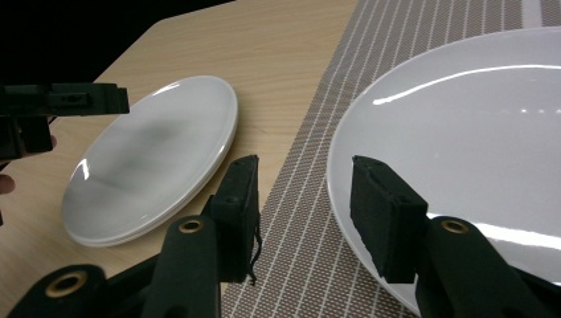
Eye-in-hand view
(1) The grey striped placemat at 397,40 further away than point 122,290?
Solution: Yes.
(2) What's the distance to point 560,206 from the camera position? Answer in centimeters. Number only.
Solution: 14.1
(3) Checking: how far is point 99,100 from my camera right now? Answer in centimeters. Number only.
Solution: 21.8
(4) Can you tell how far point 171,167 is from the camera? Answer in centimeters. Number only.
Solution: 28.3
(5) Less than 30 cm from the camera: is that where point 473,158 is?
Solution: Yes.
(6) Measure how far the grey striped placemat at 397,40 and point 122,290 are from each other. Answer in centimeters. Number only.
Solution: 29.0
